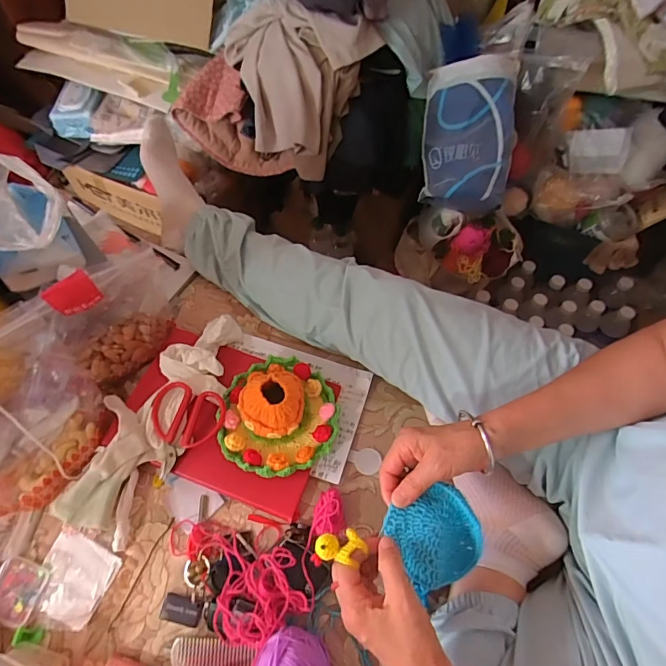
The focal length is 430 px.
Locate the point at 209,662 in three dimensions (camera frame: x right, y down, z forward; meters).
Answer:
(-0.125, 0.333, 0.437)

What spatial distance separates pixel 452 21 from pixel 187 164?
0.70 m

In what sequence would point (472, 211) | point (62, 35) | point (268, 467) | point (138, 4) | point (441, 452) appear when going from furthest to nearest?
1. point (62, 35)
2. point (138, 4)
3. point (472, 211)
4. point (268, 467)
5. point (441, 452)

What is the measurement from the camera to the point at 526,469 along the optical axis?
47.7cm

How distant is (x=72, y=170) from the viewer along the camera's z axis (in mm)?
1222

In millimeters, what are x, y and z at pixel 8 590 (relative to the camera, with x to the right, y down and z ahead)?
(-344, 272, 457)

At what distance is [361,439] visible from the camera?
554mm

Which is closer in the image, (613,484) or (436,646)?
(436,646)

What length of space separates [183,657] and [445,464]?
33.1 cm

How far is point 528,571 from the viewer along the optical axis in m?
0.45

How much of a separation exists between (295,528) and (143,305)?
35.1 cm

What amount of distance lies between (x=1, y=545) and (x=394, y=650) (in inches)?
17.37

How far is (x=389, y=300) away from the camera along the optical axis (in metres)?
0.53

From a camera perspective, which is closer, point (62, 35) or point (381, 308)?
point (381, 308)

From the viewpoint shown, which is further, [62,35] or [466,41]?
[62,35]

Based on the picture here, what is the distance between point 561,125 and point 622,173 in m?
0.16

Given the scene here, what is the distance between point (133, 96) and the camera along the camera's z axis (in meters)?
1.06

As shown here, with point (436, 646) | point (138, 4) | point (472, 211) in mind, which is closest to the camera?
point (436, 646)

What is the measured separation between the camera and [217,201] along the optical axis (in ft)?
3.89

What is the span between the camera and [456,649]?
39.7cm

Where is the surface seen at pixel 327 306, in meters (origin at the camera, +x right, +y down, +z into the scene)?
(-0.008, -0.034, 0.564)

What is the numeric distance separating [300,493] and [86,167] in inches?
45.48

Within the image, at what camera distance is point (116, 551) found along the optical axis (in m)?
0.47
